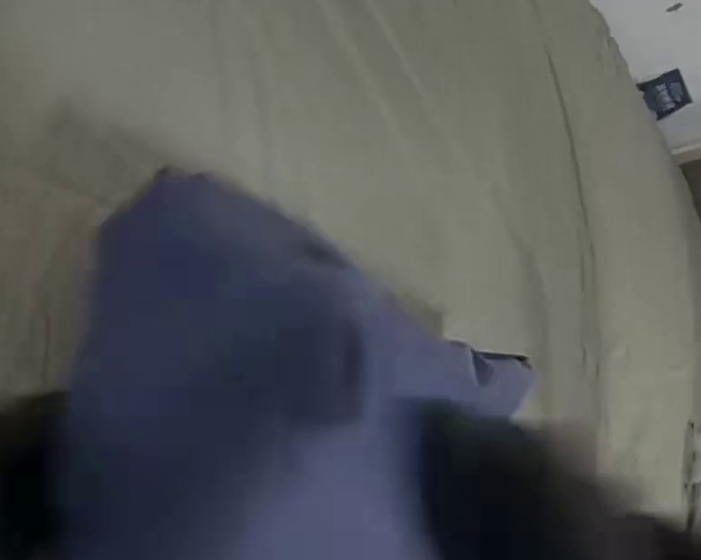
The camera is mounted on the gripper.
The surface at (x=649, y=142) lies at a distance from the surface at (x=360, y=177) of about 105 cm.
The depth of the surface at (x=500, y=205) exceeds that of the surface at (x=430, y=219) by 7 cm.
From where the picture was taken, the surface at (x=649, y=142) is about 102 cm away.
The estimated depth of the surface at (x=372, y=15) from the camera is 28 cm.
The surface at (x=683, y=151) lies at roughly 147 cm from the camera.
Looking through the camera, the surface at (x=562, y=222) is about 45 cm away.
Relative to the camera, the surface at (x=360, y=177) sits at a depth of 25 cm.
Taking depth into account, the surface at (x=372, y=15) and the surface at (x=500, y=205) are 16 cm apart.
